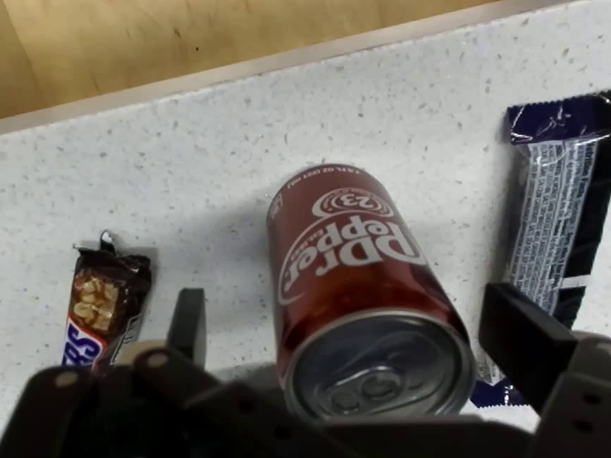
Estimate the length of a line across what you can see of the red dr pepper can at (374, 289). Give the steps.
Physical size ≈ 5.3 cm
Edges: (273, 296), (439, 285)
Size in the image = √((439 − 273)² + (296 − 285)²) = 166 px
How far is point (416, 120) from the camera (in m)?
0.214
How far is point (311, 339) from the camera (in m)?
0.148
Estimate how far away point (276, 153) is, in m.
0.220
